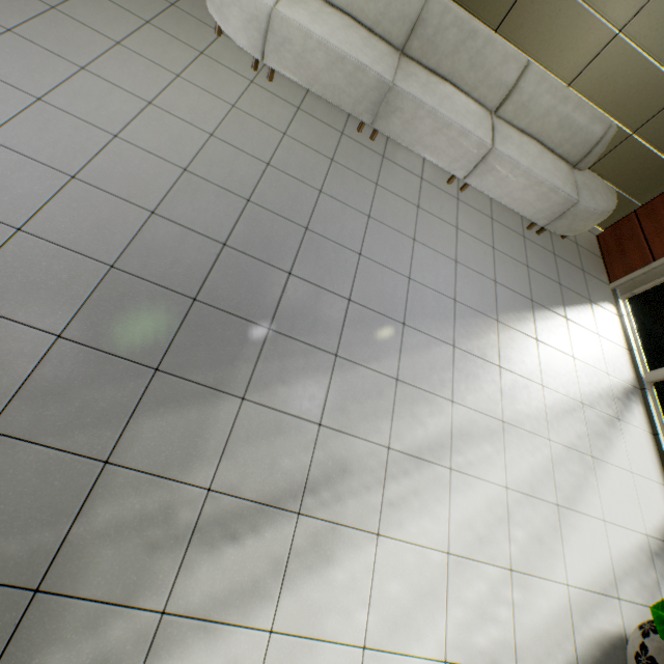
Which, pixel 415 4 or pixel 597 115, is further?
pixel 597 115

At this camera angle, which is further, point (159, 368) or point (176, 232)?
point (176, 232)

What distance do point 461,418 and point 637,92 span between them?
401cm

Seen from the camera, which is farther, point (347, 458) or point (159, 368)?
point (347, 458)

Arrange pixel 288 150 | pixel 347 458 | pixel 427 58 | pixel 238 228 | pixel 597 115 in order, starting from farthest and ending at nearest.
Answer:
pixel 597 115 → pixel 427 58 → pixel 288 150 → pixel 238 228 → pixel 347 458

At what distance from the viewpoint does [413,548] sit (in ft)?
6.52

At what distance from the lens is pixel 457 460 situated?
2.36 metres

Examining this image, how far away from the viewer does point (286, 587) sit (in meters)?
1.66

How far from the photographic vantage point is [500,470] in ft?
8.11

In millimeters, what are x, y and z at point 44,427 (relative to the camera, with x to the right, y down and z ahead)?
(-1352, 451, 1559)

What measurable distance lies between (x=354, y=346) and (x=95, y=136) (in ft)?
7.69

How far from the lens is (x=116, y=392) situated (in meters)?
1.73

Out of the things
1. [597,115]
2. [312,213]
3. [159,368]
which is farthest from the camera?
[597,115]

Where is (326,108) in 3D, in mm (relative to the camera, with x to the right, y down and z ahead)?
(-62, -2420, 3594)

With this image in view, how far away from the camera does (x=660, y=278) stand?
159 inches

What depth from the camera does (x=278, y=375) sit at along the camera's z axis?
2.11 metres

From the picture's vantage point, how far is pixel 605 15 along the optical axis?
3088 mm

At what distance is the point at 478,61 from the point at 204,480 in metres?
4.47

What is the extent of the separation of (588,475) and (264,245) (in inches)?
129

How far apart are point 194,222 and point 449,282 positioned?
2.27 metres

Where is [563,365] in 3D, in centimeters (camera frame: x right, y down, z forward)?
(231, 34, 331)

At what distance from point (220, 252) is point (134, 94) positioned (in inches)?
61.5

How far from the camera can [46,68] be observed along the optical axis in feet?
7.89
